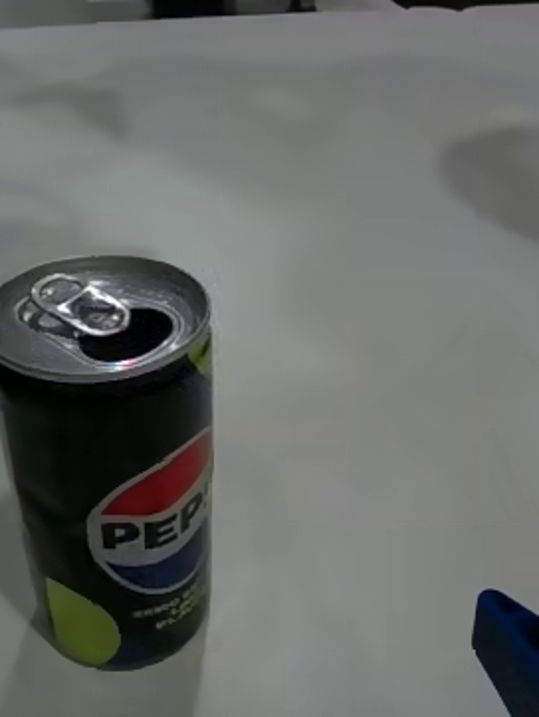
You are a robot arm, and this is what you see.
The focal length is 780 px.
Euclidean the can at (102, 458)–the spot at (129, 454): 0.2 inches
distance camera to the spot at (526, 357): 13.9 inches
